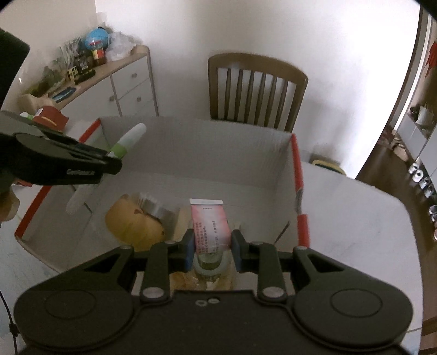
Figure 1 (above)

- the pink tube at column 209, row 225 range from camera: 145 mm.
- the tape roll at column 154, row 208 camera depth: 238 mm.
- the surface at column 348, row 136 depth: 903 mm.
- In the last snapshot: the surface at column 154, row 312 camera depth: 47 mm.
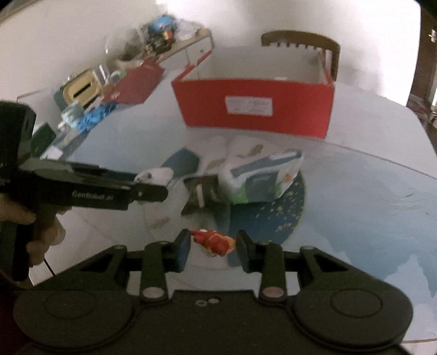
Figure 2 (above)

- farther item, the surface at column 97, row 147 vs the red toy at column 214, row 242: The surface at column 97, row 147.
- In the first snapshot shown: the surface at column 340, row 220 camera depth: 274 mm.
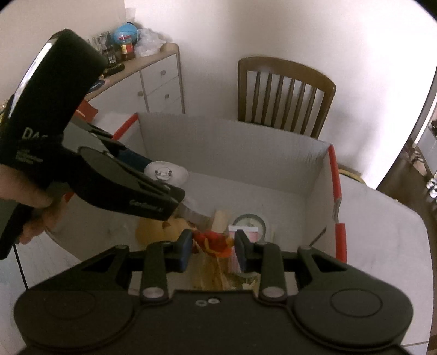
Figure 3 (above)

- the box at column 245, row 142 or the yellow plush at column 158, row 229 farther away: The box.
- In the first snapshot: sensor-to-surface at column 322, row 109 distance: 856 mm.
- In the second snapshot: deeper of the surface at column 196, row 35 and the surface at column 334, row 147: The surface at column 196, row 35.
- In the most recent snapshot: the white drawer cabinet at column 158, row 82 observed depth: 862 mm.
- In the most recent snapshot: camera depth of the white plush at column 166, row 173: 226 mm.
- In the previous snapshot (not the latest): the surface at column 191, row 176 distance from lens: 328 mm.
